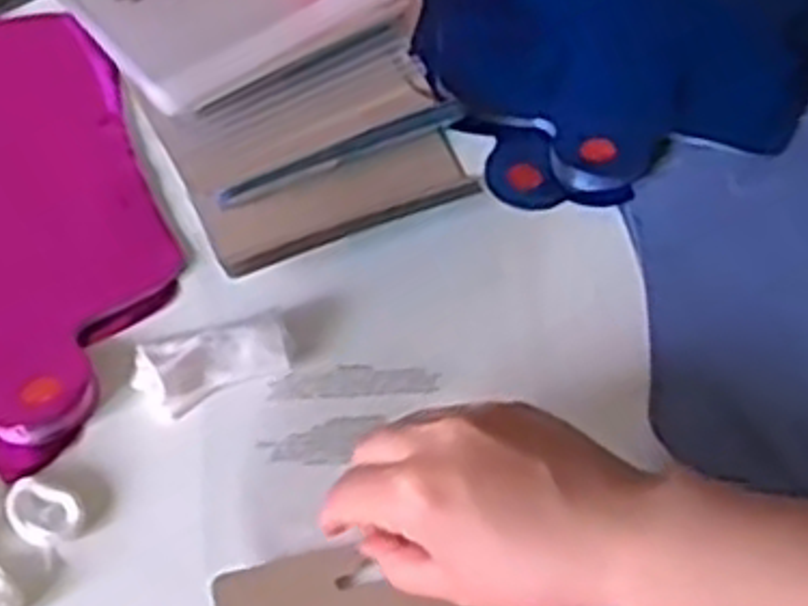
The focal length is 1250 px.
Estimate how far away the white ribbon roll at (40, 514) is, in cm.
46.5
